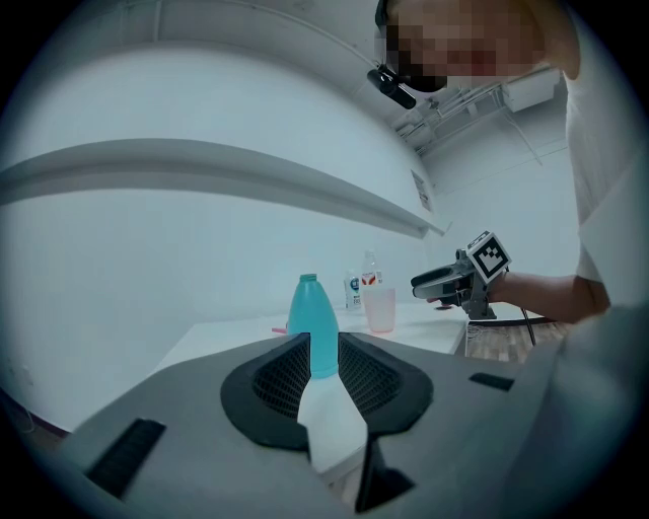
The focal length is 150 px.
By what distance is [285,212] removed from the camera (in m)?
0.78

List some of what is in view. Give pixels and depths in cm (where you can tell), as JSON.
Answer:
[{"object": "pink cup", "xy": [381, 308], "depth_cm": 31.8}, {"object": "teal bottle", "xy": [312, 312], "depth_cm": 19.5}, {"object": "white table", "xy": [228, 343], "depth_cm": 29.4}, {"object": "clear bottle", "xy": [370, 269]}]

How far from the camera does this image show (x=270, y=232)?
714 millimetres

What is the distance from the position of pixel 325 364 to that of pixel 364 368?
0.12 metres

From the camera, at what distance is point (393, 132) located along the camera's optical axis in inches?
70.55

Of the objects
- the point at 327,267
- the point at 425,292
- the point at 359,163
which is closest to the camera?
the point at 425,292

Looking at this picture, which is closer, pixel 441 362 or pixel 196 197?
pixel 441 362

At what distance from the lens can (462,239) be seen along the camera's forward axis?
6.100 ft

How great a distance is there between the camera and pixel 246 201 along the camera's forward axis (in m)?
0.67

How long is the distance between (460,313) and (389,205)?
1.05 meters

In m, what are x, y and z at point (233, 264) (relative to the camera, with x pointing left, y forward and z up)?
(0.396, 0.598, -0.017)

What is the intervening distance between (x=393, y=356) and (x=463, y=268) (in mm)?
272

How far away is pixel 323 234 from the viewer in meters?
0.89

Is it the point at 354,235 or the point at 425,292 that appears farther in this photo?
the point at 354,235

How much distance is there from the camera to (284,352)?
0.08m

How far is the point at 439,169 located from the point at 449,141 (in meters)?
0.64

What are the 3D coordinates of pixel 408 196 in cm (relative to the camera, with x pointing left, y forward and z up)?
(-84.2, 140.7, 66.1)

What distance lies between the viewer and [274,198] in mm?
753
